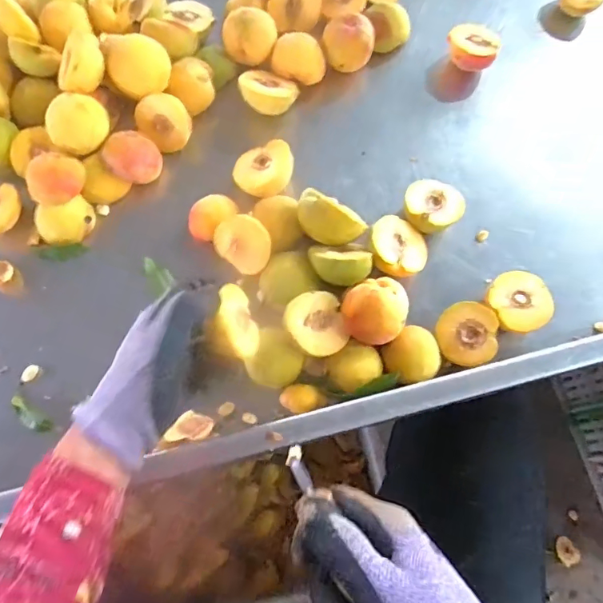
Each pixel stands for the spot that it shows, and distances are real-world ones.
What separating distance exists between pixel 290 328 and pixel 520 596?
0.618 metres

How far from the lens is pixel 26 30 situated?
1.667 feet

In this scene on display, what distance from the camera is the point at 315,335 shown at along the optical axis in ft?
1.376

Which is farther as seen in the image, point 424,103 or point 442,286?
point 424,103

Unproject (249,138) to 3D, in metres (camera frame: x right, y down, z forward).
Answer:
(-0.060, -0.185, 0.548)

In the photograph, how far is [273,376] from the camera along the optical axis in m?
0.434

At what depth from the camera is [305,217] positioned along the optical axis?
1.478ft

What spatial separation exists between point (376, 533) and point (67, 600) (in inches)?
7.24

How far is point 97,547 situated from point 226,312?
0.173 m

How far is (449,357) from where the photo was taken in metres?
0.433

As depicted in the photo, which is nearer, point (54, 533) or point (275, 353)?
point (54, 533)

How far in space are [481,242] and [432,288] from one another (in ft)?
0.240

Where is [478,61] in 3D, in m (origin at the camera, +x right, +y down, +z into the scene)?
(0.202, -0.274, 0.551)

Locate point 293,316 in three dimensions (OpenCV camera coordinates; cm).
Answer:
(-0.7, 1.3, 42.7)

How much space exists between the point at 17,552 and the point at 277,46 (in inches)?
20.50

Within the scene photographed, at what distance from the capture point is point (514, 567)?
73.5 centimetres

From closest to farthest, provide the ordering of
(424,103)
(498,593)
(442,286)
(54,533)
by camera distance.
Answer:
(54,533), (442,286), (424,103), (498,593)

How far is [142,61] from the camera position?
479mm

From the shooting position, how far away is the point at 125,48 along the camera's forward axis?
467 millimetres

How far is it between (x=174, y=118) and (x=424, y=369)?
35.5 centimetres

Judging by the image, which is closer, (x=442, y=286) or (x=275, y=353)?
(x=275, y=353)

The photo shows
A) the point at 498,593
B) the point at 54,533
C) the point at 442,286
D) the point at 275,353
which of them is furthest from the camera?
the point at 498,593

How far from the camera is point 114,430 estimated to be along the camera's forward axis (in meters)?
0.309
